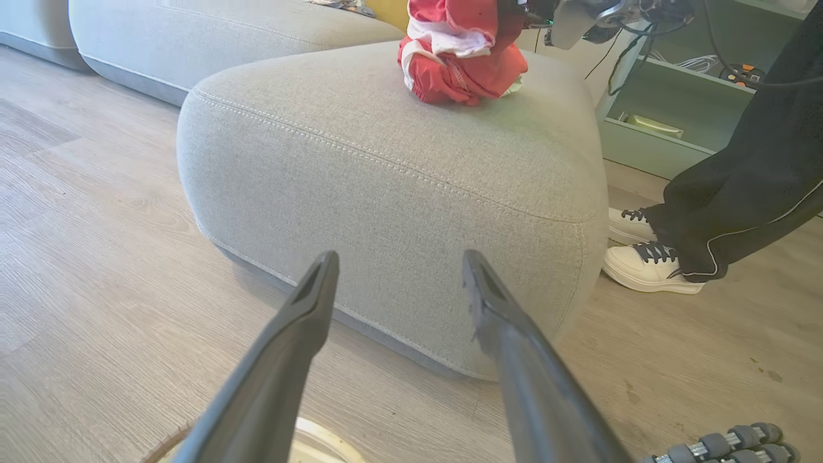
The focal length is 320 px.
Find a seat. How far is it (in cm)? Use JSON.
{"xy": [385, 167], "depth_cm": 31.5}
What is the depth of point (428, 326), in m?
0.367
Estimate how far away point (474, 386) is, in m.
0.496
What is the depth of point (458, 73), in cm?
34.8
